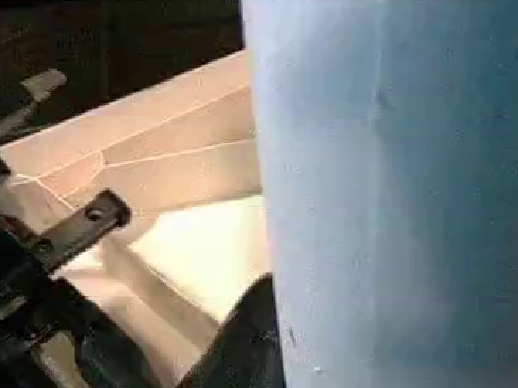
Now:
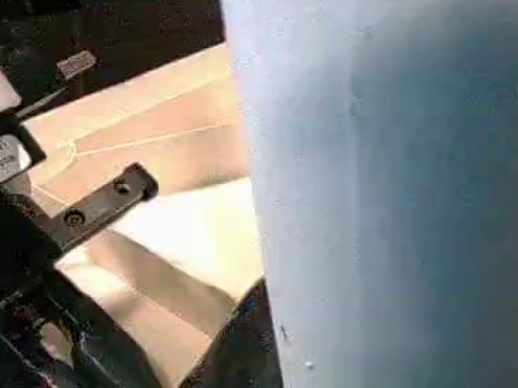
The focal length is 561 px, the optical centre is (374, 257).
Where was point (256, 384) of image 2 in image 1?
on the gripper
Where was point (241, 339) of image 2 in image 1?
on the gripper
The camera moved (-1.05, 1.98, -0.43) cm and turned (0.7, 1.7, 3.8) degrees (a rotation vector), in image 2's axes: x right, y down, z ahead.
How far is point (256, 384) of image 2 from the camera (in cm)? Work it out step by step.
In image 1: it moves with the camera, so can't triangulate
Depth ≈ 6.9 cm
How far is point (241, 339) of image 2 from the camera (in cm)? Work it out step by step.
In image 1: it moves with the camera, so can't triangulate
Depth ≈ 7.6 cm
